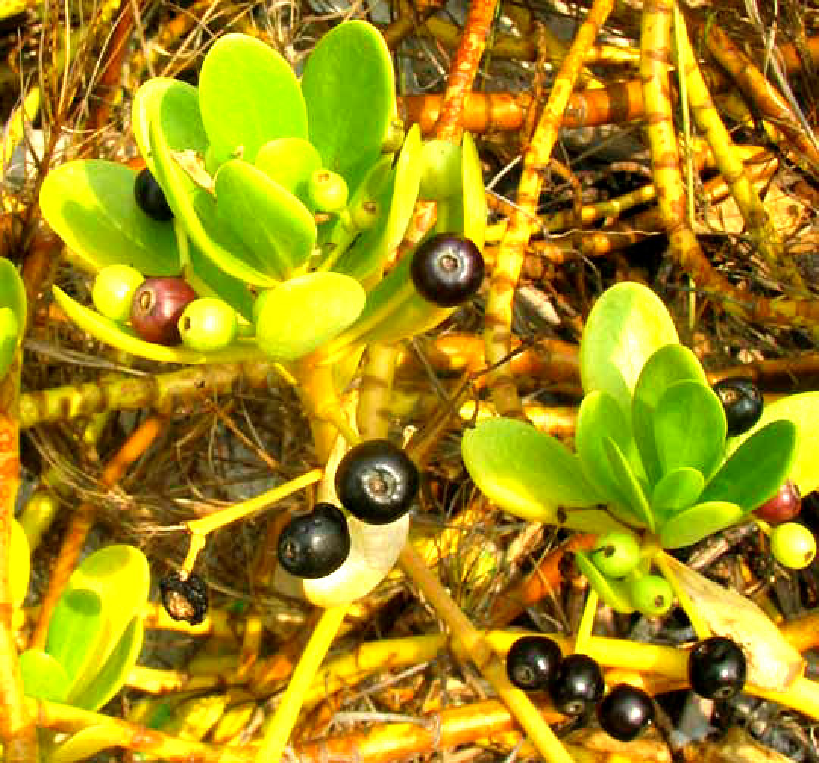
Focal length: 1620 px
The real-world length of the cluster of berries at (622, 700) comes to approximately 2 inches.
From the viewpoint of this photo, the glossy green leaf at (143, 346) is 12 inches away.
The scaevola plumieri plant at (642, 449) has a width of 3 inches.
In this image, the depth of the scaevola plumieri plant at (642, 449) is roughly 13 inches.
